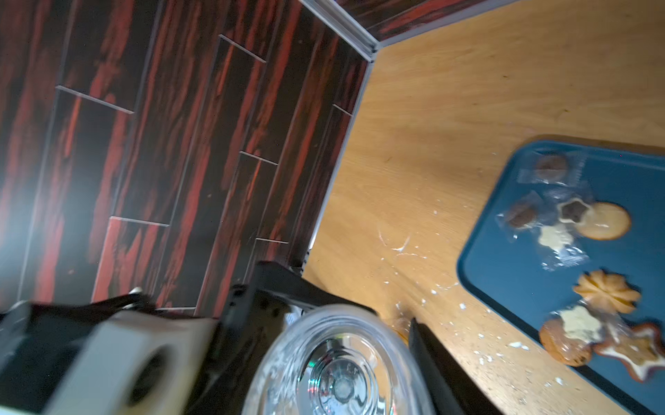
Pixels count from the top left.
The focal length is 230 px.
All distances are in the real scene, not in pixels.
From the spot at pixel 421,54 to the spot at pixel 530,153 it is 13.4 inches.
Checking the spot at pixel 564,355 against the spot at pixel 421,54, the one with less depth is the spot at pixel 564,355.
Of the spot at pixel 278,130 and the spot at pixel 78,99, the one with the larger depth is the spot at pixel 278,130.
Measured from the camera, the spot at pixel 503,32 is 15.5 inches away.
